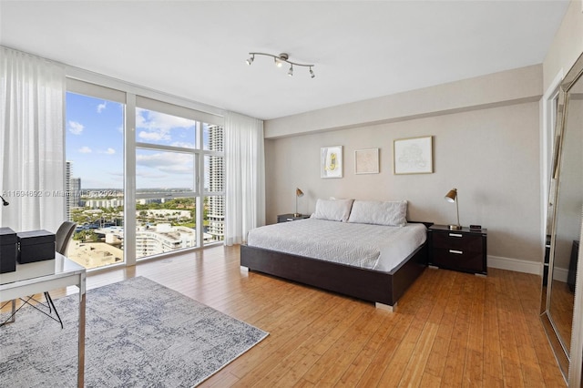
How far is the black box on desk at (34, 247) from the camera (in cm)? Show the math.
Edges: (17, 247), (55, 247)
Actual span ≈ 21.6 cm
Apparent span = 55 - 17 = 38 px
Focal length ≈ 260 px
Depth = focal length × actual span / apparent span = 260 × 21.6 / 38 = 147.8 cm
